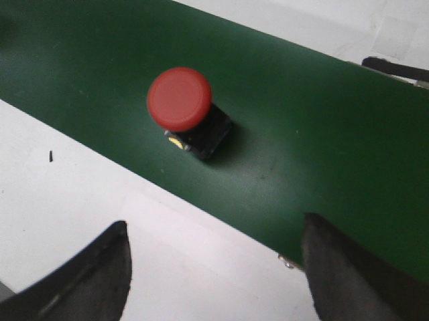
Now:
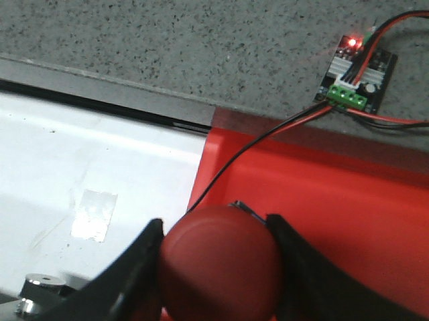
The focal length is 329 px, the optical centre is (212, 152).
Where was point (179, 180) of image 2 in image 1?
out of view
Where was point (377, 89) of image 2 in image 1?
out of view
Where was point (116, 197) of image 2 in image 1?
[417, 26]
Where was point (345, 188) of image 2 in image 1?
out of view
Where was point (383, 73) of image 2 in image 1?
out of view
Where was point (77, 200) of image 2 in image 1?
[378, 24]
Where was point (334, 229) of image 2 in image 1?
out of view
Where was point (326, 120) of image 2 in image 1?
out of view
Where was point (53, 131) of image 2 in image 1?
out of view
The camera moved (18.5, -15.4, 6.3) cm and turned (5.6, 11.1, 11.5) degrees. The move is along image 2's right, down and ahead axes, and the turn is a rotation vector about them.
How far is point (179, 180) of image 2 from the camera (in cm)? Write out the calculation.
Match in image 1: out of view, so can't triangulate
Estimated depth ≈ 28.8 cm
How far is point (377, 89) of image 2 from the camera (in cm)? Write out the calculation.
Match in image 1: out of view, so can't triangulate
Estimated depth ≈ 19.0 cm
